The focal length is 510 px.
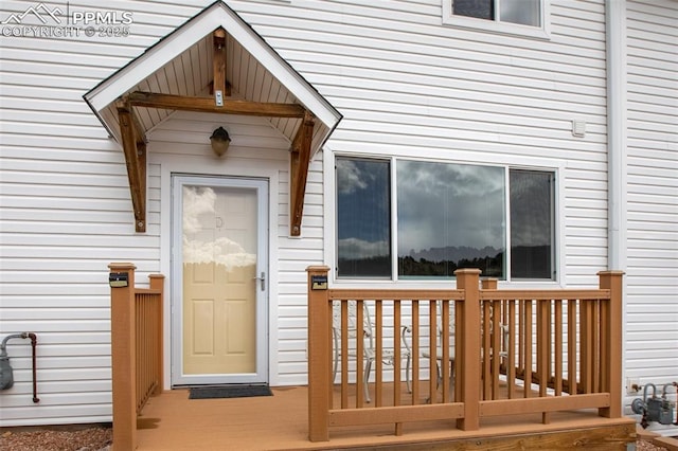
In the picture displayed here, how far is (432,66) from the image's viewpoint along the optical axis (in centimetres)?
532

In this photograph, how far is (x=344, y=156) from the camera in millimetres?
5043

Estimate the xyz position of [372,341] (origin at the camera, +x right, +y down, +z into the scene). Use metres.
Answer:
(0.31, 1.08, 4.74)

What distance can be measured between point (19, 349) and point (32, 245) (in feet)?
2.87

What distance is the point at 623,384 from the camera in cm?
575

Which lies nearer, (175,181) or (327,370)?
(327,370)

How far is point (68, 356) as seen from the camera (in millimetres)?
4328

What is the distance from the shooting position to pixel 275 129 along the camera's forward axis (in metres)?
4.84

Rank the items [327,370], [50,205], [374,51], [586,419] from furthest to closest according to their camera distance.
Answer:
1. [374,51]
2. [50,205]
3. [586,419]
4. [327,370]

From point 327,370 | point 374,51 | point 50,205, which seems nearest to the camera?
point 327,370

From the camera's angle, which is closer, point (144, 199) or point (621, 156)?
point (144, 199)

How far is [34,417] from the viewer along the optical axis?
4.24 metres

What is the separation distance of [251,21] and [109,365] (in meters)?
3.38

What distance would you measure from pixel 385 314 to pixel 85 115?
3.30 metres

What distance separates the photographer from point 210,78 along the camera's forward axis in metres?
4.63

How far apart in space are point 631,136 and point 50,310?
628 centimetres

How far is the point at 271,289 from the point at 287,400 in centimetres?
104

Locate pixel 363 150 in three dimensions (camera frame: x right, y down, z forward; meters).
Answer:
(0.25, -0.74, 5.05)

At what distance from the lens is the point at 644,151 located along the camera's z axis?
5953mm

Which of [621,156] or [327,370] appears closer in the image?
[327,370]

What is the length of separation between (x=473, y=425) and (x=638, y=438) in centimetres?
299

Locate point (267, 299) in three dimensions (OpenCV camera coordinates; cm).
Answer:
(-67, 69, 479)

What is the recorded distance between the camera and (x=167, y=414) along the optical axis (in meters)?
3.73
